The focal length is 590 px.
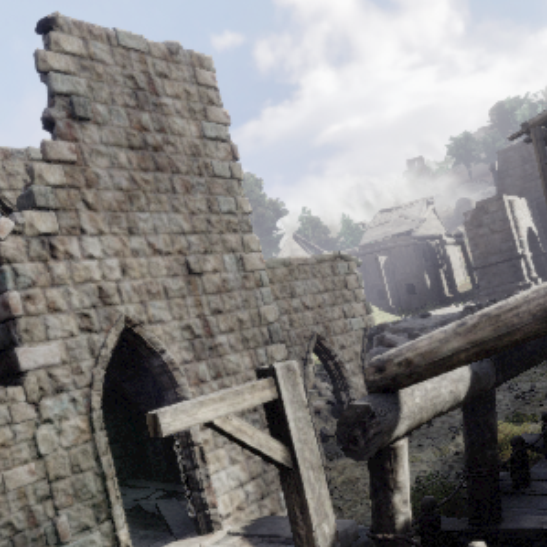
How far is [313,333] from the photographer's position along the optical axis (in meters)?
15.7

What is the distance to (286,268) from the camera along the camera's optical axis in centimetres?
1561

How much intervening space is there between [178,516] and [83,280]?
17.4 feet

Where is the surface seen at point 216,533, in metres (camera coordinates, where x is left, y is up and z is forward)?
(1.03, -4.63, 10.05)

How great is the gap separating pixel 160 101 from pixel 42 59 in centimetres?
258

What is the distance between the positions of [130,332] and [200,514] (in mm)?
3519

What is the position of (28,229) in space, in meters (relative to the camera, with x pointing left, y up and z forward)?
(3.82, 0.67, 8.87)

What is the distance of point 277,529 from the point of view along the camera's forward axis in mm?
9728

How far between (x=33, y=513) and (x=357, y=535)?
5.08 metres

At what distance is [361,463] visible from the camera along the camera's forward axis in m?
15.6

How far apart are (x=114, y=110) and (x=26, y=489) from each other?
6.85 metres

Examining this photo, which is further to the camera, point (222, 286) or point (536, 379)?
point (536, 379)

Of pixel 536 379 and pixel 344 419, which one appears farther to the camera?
pixel 536 379

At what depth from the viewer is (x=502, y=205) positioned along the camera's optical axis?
36279 mm

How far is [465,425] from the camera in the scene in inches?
319

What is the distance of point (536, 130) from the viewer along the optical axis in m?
24.6

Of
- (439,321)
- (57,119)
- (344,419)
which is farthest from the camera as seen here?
(439,321)

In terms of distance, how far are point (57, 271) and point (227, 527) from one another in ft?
17.8

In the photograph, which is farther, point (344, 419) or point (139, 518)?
point (139, 518)

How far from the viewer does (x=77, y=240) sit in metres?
9.58

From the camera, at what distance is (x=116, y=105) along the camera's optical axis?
36.2ft

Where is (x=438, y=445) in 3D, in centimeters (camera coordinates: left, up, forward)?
(-433, -461, 1570)

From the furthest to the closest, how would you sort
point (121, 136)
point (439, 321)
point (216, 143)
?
point (439, 321) > point (216, 143) > point (121, 136)
